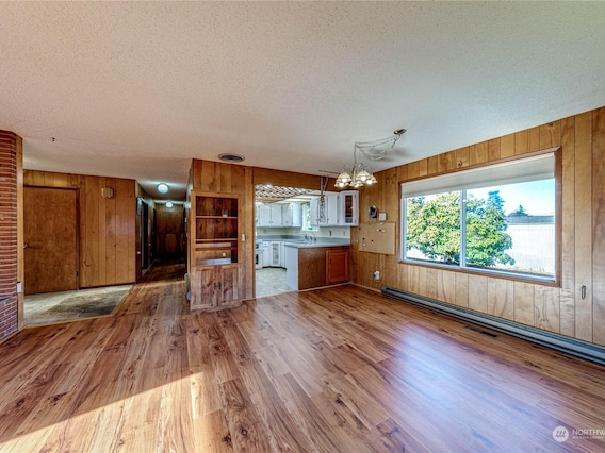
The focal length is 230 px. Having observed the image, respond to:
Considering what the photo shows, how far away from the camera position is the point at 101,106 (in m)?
2.02

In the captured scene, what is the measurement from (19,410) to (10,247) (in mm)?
2112

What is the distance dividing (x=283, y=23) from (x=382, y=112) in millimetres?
1340

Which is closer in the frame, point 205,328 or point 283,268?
point 205,328

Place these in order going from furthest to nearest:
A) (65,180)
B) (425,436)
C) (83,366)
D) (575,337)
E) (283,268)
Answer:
(283,268)
(65,180)
(575,337)
(83,366)
(425,436)

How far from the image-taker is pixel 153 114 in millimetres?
2172

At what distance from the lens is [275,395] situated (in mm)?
1741

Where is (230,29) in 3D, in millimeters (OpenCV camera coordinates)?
(-420, -1132, 1274)

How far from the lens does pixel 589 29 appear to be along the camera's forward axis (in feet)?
4.65

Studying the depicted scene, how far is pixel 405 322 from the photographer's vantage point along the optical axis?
10.4ft

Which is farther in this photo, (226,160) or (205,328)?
(226,160)

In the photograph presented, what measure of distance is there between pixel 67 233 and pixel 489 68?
6.79 meters

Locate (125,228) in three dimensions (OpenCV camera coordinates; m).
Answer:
(-4.06, 0.04, 4.91)

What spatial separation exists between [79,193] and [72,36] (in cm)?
464

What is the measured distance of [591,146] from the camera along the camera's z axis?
94.2 inches

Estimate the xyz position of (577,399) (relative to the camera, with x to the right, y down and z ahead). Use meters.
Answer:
(2.05, 1.30, 1.82)

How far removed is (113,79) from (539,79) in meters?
3.28

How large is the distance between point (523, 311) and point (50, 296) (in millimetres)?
7437

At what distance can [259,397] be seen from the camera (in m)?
1.71

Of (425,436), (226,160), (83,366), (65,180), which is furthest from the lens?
(65,180)

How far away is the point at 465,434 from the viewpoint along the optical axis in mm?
1467

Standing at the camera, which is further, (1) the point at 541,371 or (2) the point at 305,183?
(2) the point at 305,183

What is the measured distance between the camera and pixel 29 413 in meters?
1.46
